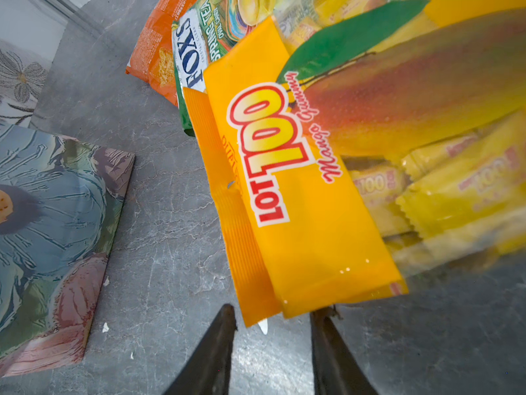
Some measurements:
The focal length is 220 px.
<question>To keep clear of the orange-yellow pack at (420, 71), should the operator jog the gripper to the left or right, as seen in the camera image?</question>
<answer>Left.</answer>
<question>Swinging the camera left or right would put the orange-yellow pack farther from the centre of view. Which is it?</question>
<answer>Left.</answer>
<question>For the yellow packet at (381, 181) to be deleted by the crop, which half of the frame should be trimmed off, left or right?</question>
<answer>Right.</answer>
